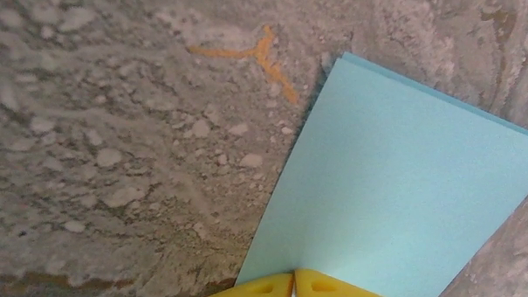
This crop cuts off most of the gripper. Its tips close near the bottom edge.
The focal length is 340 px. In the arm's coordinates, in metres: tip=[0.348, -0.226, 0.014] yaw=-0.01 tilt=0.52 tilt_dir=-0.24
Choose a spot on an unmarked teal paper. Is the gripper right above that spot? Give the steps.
Unmarked teal paper: at (402, 176)
Where the gripper would land: (287, 287)
Error right in the picture ~ 0.029 m
Error up in the picture ~ 0.029 m
Picture right, in the arm's axes = (cos(yaw), sin(yaw)) = (cos(-0.01), sin(-0.01)) = (1.000, -0.010)
Picture up, in the arm's axes = (-sin(yaw), cos(yaw)) = (0.010, 1.000)
Move = error right * picture right + error up * picture up = 0.029 * (1.000, -0.010) + 0.029 * (0.010, 1.000) = (0.029, 0.029) m
Target = tip + move = (0.348, -0.226) + (0.029, 0.029) = (0.377, -0.197) m
Length of the move = sqrt(0.029**2 + 0.029**2) = 0.041 m
Lined up (within 0.02 m)? 0.041 >= 0.02, so no
